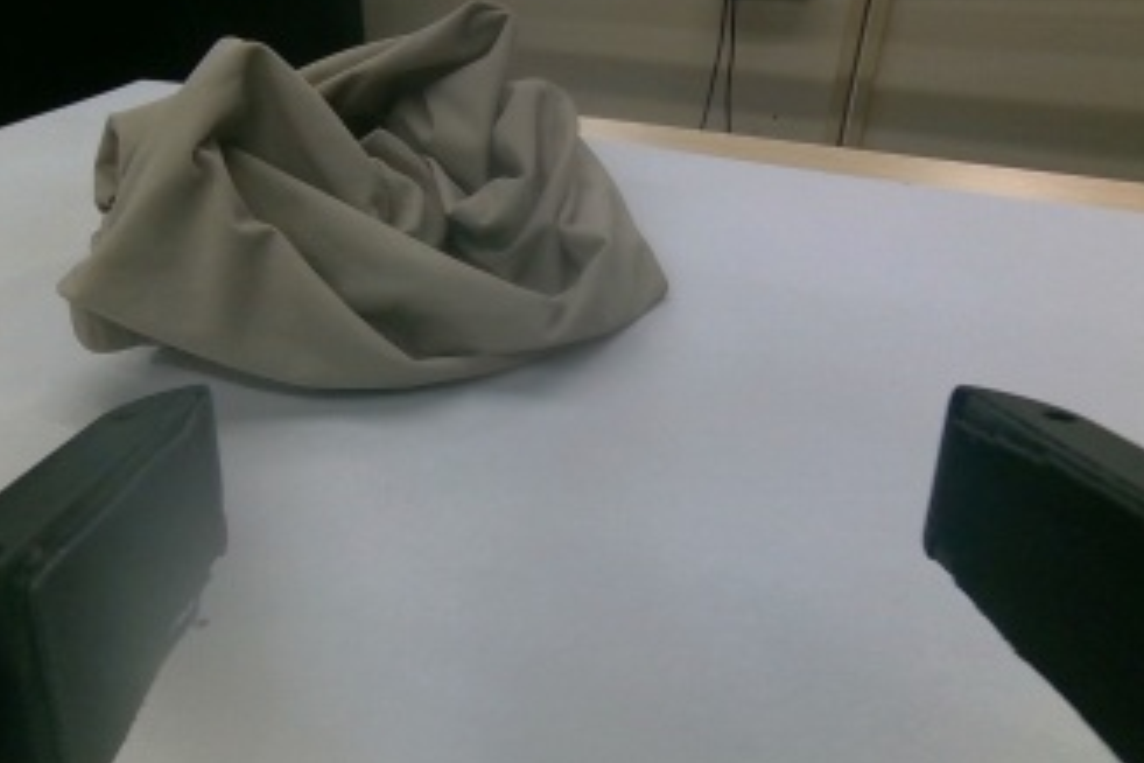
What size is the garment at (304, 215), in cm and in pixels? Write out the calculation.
Actual size ≈ 19.1 cm
Endpoints: (94, 246), (606, 173)
Size in the image = sqrt((606 - 94)^2 + (246 - 173)^2) = 517 px
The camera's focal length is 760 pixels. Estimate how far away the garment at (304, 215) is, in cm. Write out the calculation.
Distance from the camera = focal length * actual size / size in the image = 760 * 19.1 / 517 = 28.1 cm
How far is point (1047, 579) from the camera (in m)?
0.074
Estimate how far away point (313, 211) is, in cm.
25.5
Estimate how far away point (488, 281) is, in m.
0.259
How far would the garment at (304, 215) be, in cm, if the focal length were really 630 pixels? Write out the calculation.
Distance from the camera = focal length * actual size / size in the image = 630 * 19.1 / 517 = 23.3 cm
